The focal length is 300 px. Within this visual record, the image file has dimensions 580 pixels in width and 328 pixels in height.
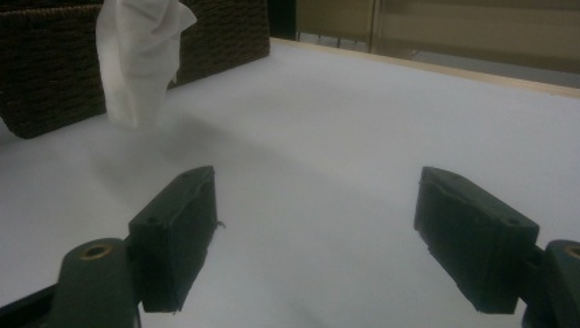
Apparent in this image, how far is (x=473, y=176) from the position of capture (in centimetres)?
22.4

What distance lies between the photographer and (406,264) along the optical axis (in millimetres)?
168

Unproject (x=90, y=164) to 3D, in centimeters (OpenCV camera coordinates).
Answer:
(-18.7, -0.1, 27.8)

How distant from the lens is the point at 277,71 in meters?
0.45

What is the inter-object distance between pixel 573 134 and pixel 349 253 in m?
0.25

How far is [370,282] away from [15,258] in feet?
0.74

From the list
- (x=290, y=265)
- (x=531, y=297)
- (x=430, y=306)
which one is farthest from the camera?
(x=290, y=265)

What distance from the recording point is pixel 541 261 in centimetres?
6.4

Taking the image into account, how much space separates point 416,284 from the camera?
0.16 metres

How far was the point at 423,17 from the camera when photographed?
4.977ft

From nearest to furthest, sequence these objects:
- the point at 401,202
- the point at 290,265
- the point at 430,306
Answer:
the point at 430,306 → the point at 290,265 → the point at 401,202

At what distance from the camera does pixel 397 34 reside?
5.427 feet

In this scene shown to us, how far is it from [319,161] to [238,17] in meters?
0.32

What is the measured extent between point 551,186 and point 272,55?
0.43m

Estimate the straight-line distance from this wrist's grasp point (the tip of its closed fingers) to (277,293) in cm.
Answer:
7.8

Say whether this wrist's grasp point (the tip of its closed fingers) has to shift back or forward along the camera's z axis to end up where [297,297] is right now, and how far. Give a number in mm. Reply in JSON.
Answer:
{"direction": "forward", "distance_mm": 44}

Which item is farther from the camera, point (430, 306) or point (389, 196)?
point (389, 196)

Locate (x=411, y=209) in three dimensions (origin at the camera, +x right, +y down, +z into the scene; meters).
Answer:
(0.083, 0.030, 0.201)

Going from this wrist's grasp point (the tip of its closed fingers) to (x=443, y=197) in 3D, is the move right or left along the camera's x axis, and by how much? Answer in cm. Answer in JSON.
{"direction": "right", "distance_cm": 3.3}

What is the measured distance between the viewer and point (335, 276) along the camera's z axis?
0.539ft

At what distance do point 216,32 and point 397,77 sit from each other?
0.27 metres

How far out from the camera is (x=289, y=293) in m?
0.16

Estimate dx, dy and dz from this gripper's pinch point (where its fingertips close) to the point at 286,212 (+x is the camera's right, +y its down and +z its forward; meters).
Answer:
(-0.011, 0.025, 0.096)

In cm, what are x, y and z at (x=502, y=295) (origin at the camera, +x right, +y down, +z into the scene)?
(5.1, 3.1, 7.0)

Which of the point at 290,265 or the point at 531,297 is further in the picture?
the point at 290,265

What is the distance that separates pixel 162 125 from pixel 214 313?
0.797 feet

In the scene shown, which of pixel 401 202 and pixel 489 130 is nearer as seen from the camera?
pixel 401 202
